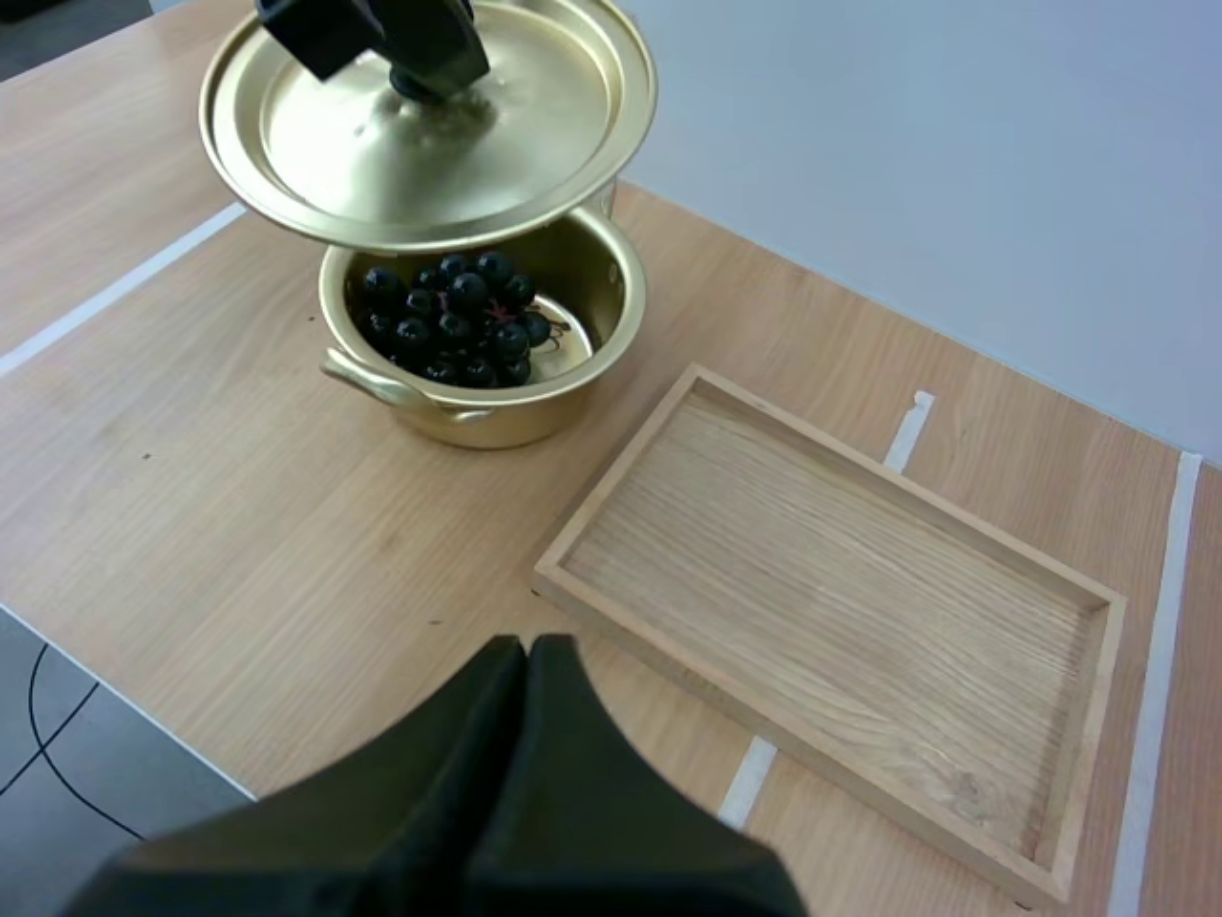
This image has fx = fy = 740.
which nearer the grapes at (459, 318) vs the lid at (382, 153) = lid
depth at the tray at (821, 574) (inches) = 15.1
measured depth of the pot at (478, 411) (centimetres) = 34.9
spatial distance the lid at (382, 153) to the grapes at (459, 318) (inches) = 4.8
